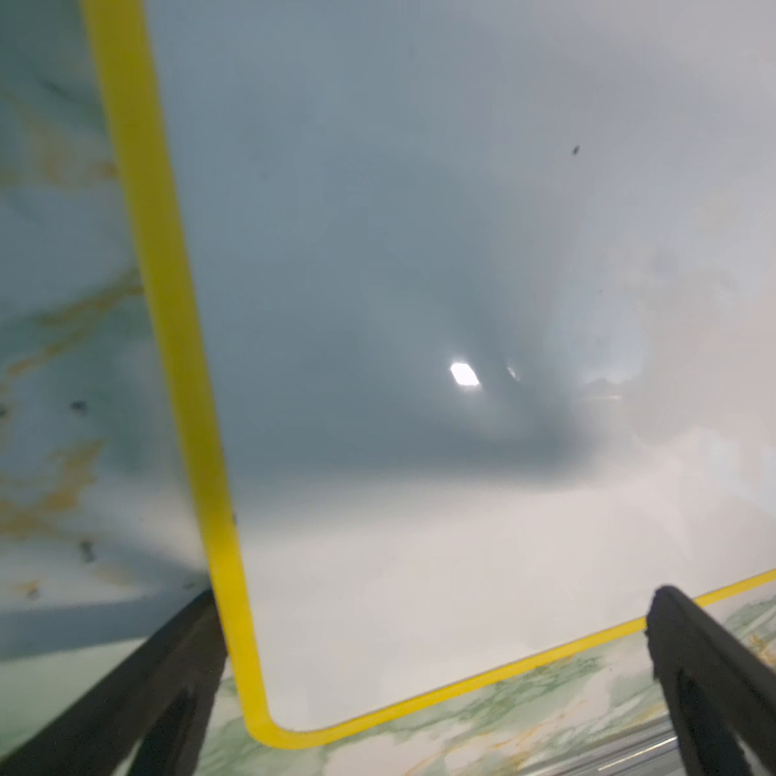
the whiteboard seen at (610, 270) range from camera: 80mm.
left-right and up-down from the gripper's centerline to the whiteboard: Right by 34mm / up by 67mm.
